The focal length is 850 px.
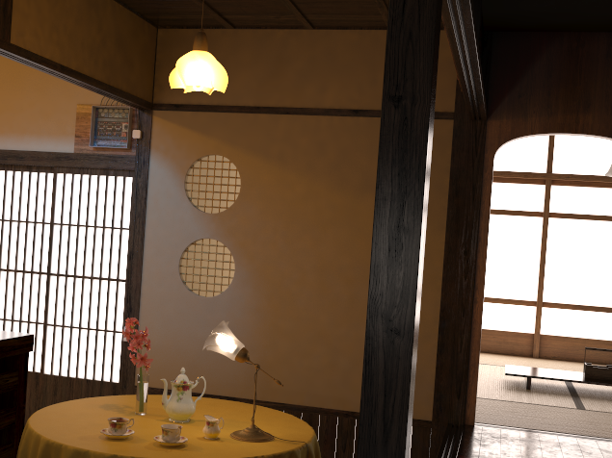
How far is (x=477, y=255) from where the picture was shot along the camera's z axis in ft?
18.5

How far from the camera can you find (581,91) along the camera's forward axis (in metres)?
5.51

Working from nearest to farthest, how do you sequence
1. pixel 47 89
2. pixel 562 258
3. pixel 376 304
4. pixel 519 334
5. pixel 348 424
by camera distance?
pixel 376 304
pixel 348 424
pixel 47 89
pixel 519 334
pixel 562 258

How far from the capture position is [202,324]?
6.04 metres

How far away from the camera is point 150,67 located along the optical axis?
611 cm

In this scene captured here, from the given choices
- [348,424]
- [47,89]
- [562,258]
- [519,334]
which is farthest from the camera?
[562,258]

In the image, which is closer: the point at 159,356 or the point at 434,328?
the point at 434,328

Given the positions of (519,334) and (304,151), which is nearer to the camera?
(304,151)

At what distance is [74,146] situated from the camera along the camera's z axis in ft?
20.7

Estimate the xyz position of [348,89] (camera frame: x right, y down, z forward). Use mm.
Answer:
(287, -954, 5854)

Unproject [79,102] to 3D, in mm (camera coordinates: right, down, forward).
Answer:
(-1677, -937, 6304)

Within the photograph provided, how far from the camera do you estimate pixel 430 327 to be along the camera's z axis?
568 cm

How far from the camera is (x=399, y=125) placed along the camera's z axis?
185cm

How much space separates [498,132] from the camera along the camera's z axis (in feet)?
18.4

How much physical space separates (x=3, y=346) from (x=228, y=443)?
1.42 metres

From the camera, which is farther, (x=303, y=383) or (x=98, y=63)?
(x=303, y=383)

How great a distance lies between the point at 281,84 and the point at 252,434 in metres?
2.95

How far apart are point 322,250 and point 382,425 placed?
13.2ft

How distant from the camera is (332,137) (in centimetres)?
587

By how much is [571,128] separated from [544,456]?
2.07 meters

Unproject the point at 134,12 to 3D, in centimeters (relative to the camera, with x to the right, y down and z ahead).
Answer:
(-116, -147, 578)

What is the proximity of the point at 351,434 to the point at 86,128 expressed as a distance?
9.59 feet

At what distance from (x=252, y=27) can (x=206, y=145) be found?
89 centimetres
